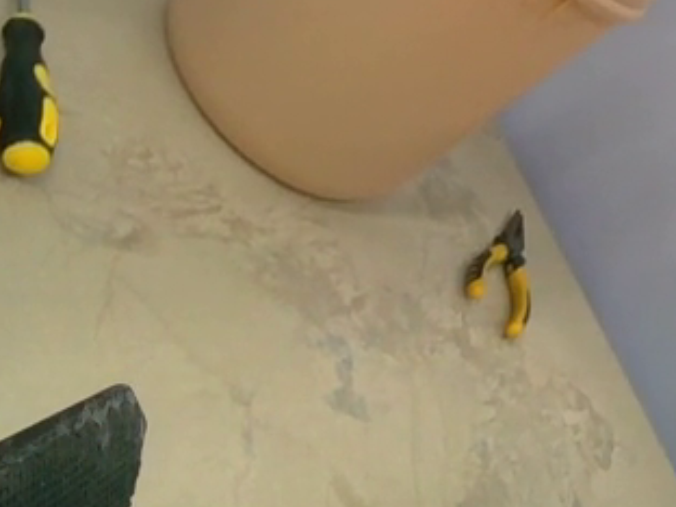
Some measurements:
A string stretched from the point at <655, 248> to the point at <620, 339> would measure 4 in.
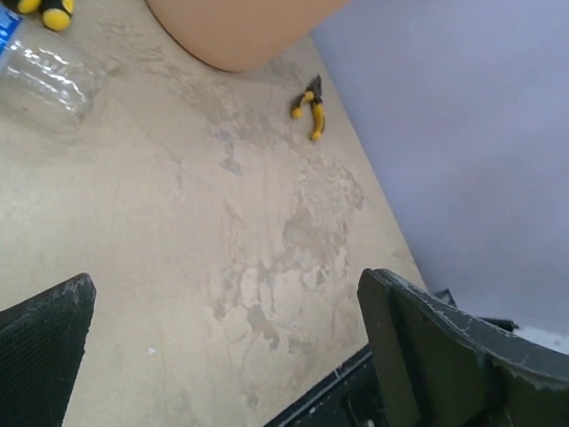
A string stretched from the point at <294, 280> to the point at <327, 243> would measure 4 in.
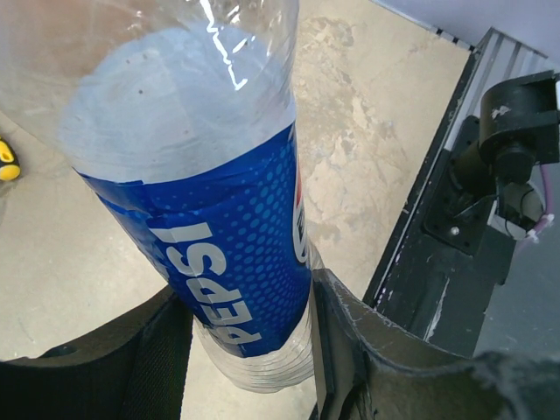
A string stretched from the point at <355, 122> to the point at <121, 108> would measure 18 in.
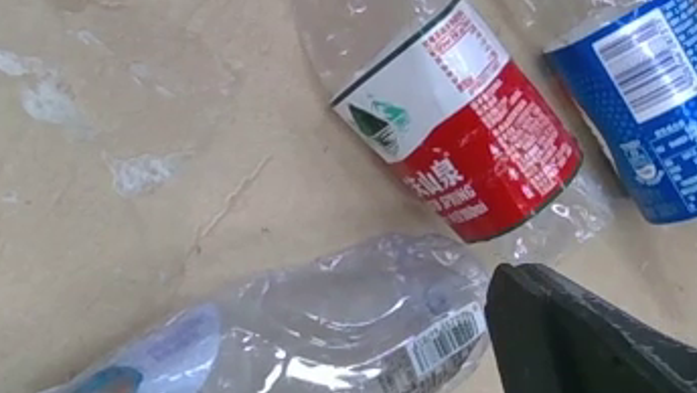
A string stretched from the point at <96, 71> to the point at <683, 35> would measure 8 in.
